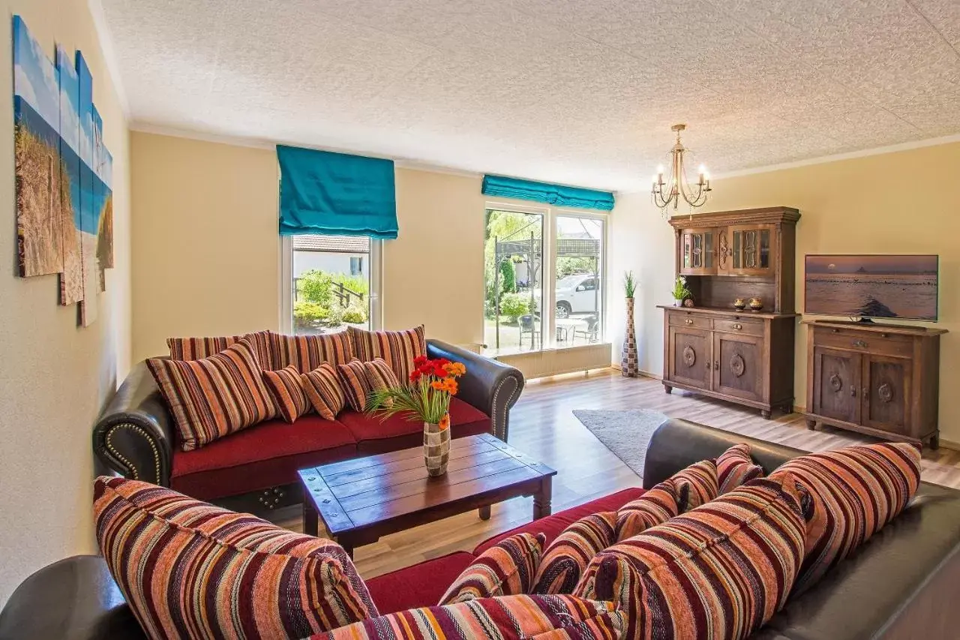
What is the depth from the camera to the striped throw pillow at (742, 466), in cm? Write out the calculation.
Edge pixels: (717, 491), (763, 469)
Physical size across the view ≈ 13.1 cm
Size in the image = √((763 − 717)² + (491 − 469)²) = 51 px
Focal length ≈ 530 px
Depth = focal length × physical size ÷ size in the image = 530 × 13.1 ÷ 51 = 136.1 cm
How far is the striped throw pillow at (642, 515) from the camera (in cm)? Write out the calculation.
Edge pixels: (614, 528), (677, 495)
Physical size across the view ≈ 16.3 cm
Size in the image = √((677 − 614)² + (528 − 495)²) = 71 px
Depth = focal length × physical size ÷ size in the image = 530 × 16.3 ÷ 71 = 121.7 cm
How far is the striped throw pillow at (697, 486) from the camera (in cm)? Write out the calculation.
Edge pixels: (670, 479), (717, 467)
Physical size across the view ≈ 12.3 cm
Size in the image = √((717 − 670)² + (479 − 467)²) = 49 px
Depth = focal length × physical size ÷ size in the image = 530 × 12.3 ÷ 49 = 133.0 cm
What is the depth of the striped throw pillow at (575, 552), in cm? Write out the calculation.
Edge pixels: (611, 511), (538, 594)
Physical size across the view ≈ 21.8 cm
Size in the image = √((611 − 538)² + (594 − 511)²) = 111 px
Depth = focal length × physical size ÷ size in the image = 530 × 21.8 ÷ 111 = 104.1 cm
